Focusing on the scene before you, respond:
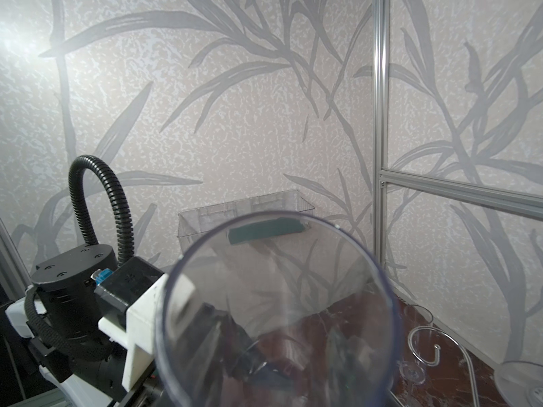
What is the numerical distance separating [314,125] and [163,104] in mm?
413

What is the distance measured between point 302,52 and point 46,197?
718mm

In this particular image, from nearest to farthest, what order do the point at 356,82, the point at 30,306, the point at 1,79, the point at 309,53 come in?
the point at 30,306, the point at 1,79, the point at 309,53, the point at 356,82

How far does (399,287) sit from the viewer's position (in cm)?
82.6

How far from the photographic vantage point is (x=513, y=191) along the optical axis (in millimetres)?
460

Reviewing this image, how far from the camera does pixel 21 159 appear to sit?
0.498 meters

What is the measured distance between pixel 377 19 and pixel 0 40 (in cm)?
87.4

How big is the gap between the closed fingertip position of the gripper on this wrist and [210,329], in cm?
2.5

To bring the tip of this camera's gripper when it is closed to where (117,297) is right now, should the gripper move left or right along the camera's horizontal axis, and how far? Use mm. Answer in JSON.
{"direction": "left", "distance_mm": 83}

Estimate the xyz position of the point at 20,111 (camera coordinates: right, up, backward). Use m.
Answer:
(-0.525, 0.181, -0.480)

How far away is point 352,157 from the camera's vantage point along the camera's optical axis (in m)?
0.757

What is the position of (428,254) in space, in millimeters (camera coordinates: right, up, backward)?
(475, -144, -689)

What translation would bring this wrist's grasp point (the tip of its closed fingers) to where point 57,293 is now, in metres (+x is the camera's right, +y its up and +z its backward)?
(-0.165, -0.014, -0.083)

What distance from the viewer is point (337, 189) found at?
769 mm

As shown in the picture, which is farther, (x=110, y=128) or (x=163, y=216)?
(x=163, y=216)

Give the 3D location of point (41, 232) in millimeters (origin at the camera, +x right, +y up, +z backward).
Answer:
(-546, -64, -541)

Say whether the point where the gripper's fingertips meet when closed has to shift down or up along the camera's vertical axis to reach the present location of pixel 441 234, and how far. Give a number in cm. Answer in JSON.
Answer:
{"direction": "down", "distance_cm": 3.2}

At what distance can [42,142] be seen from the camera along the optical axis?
50.3cm

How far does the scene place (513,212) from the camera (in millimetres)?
476

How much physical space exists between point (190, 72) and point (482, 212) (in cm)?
75.7

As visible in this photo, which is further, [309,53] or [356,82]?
[356,82]

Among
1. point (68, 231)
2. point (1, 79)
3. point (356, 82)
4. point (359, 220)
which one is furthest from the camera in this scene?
point (359, 220)

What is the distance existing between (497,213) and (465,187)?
8.1 cm

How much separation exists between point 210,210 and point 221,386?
0.609m

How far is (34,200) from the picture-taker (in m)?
0.523

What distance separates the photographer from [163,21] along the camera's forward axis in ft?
1.700

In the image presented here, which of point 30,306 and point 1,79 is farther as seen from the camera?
point 1,79
